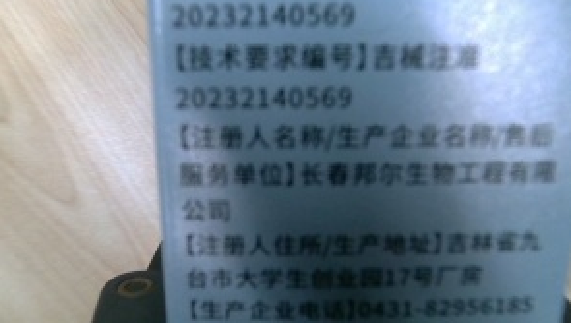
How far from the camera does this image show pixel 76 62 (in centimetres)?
14.0

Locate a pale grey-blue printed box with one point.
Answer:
(370, 175)

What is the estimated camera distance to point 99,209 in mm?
148

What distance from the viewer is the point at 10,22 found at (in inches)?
5.39

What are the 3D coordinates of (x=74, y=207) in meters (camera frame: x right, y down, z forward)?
(-0.076, 0.017, 0.147)

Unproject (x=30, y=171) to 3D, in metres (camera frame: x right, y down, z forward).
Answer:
(-0.090, 0.003, 0.144)

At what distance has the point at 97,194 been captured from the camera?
0.482 feet

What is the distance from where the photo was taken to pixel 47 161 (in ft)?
0.472

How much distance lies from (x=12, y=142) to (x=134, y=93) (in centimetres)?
4.6

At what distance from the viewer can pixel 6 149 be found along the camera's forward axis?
5.61 inches

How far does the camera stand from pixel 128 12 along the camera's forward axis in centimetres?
13.9

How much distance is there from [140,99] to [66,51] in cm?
2.9

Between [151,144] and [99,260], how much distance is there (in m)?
0.048

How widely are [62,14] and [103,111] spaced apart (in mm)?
34

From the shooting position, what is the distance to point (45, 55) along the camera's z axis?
0.457 ft
